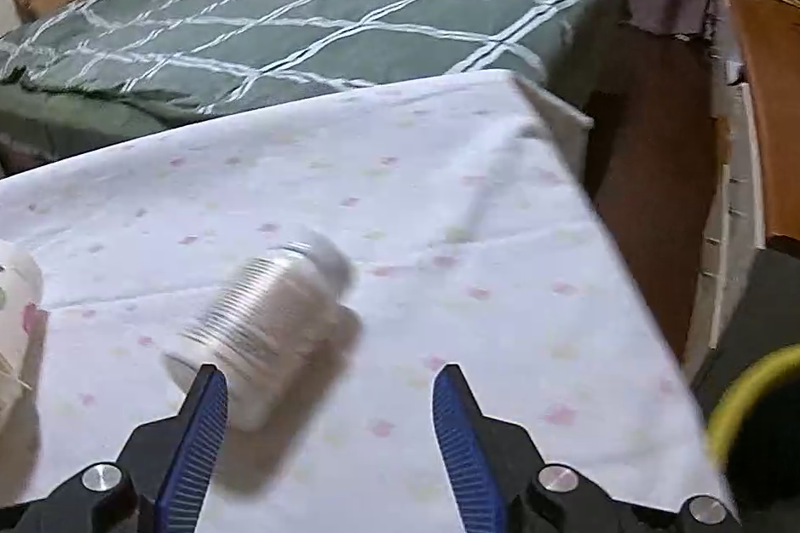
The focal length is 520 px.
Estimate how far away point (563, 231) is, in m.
0.26
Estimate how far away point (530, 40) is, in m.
0.90
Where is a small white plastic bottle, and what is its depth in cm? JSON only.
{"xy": [261, 335], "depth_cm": 19.7}
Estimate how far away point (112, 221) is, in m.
0.34
